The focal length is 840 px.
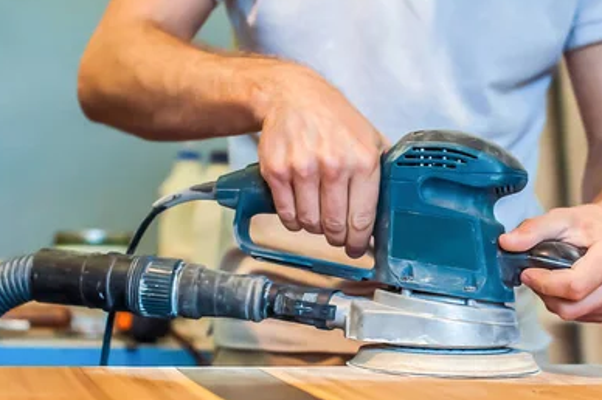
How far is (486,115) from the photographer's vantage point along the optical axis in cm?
98

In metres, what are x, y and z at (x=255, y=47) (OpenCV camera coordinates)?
(-0.05, -0.18, 1.00)

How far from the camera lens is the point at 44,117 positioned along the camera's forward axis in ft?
6.68

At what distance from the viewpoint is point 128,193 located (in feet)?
6.74

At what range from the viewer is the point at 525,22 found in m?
0.98

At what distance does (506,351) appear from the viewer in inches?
27.4

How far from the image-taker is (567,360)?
4.71ft

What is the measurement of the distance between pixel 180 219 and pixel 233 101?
2.54 ft

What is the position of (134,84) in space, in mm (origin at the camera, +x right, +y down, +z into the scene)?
(-166, -115, 856)

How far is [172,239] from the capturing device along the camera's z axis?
5.04ft

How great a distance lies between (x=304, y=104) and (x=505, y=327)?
9.8 inches

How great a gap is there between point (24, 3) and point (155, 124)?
1.32 m

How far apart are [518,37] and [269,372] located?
53cm

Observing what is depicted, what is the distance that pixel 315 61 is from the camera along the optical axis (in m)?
0.94

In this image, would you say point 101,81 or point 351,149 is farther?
point 101,81

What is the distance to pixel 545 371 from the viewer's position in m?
0.74

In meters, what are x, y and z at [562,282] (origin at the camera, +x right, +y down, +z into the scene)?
(0.22, 0.07, 0.68)

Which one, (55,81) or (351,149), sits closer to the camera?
(351,149)

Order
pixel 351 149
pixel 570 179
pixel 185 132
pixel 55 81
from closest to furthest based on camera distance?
pixel 351 149 → pixel 185 132 → pixel 570 179 → pixel 55 81

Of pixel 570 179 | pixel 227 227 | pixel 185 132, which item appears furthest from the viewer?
pixel 570 179

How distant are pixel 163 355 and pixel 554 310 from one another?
24.9 inches

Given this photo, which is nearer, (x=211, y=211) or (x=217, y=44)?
(x=211, y=211)

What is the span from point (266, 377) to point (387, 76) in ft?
1.35
